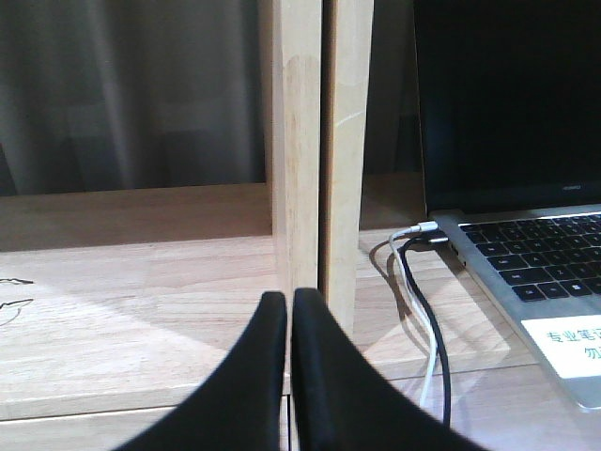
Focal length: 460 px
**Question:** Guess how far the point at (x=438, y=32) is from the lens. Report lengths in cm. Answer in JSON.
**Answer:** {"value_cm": 44.4}

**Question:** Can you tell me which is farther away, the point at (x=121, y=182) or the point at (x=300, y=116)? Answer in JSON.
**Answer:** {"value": "point at (x=121, y=182)"}

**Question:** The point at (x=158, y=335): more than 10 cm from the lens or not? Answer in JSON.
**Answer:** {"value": true}

